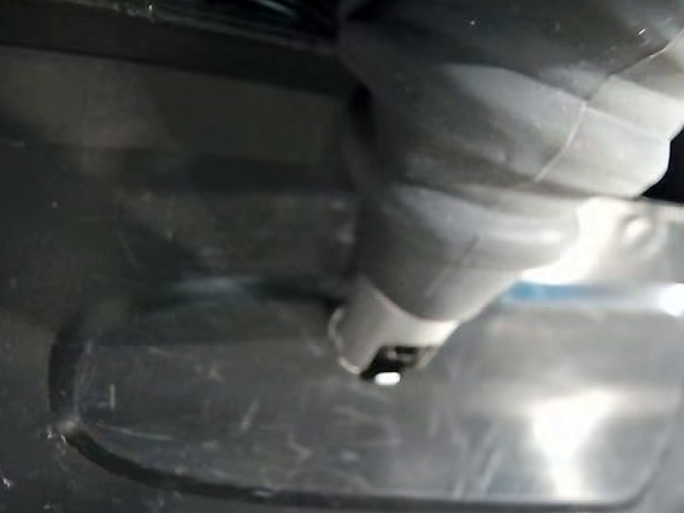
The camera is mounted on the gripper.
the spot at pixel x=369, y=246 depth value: 0.068 m
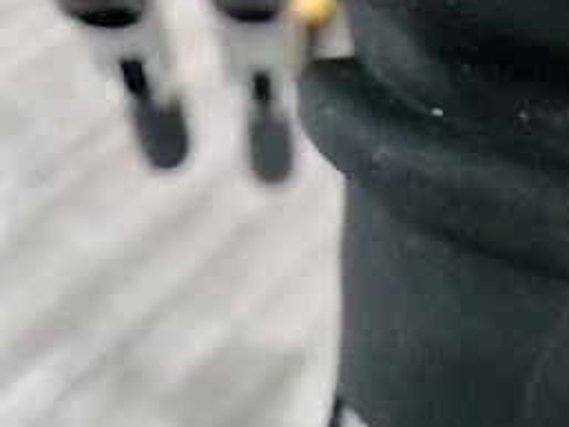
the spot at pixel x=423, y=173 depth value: 0.067 m
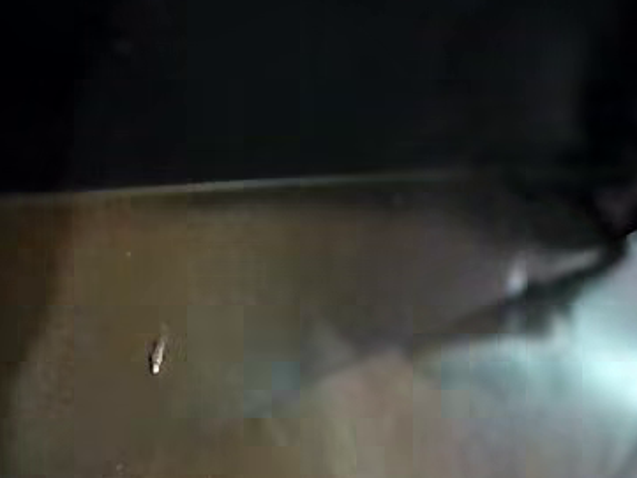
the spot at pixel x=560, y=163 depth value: 0.084 m
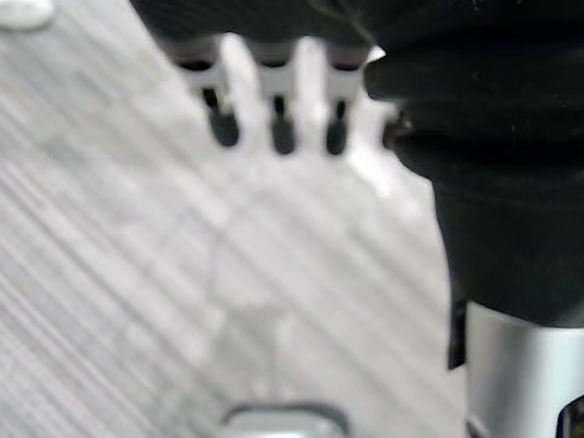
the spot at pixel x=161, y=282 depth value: 0.536 m
